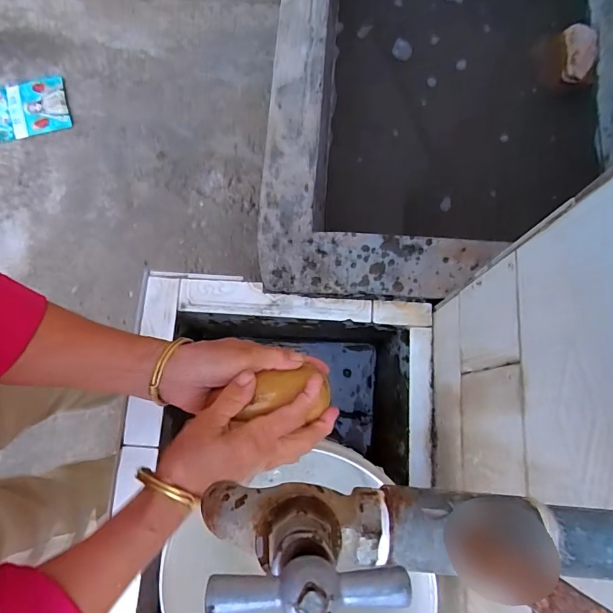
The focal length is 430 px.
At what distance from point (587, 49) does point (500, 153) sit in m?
0.221

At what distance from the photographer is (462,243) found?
595 millimetres

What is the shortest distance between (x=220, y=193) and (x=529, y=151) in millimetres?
782

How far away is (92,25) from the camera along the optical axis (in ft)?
4.348

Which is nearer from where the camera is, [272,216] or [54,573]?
[54,573]

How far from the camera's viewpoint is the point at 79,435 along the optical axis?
109.1cm

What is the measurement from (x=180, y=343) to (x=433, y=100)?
0.698 m

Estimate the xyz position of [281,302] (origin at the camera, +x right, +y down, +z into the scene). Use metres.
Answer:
(-0.036, -0.006, 0.609)

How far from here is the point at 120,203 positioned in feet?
4.026

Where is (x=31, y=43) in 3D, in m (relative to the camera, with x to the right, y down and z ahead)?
(-0.839, -0.802, 1.305)

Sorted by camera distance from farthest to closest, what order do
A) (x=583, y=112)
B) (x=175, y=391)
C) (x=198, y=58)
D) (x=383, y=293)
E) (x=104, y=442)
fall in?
(x=198, y=58)
(x=104, y=442)
(x=583, y=112)
(x=383, y=293)
(x=175, y=391)

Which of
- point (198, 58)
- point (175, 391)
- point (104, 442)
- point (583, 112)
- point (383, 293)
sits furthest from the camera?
point (198, 58)

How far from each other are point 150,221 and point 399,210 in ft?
2.321

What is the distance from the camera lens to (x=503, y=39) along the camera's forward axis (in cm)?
81.2

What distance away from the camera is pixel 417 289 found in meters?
0.587

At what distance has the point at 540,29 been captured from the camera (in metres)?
0.820

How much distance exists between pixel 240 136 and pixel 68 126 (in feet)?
1.662

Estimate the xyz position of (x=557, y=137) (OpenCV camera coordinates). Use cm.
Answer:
(47.8, -32.2, 83.4)

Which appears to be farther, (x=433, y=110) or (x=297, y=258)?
(x=433, y=110)

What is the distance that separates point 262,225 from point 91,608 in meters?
0.455

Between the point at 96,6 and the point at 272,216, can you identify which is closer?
the point at 272,216

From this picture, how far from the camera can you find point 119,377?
13.23 inches

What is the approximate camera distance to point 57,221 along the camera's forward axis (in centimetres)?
120.6
